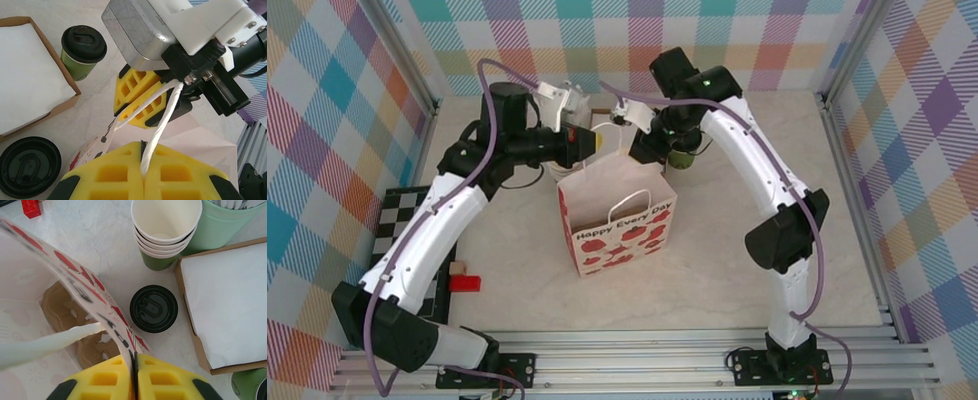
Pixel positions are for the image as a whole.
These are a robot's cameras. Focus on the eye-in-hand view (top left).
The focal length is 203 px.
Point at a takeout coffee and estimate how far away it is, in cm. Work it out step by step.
Pixel: (84, 56)
Edges: (64, 64), (98, 31)
Apparent span = √((98 - 64)² + (64 - 31)²) = 47 px
Physical span ≈ 9.5 cm
Distance = focal length · physical span / apparent span = 203 · 9.5 / 47 = 41.0 cm
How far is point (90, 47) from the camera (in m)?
0.381
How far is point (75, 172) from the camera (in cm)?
6.5
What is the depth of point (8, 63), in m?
0.370
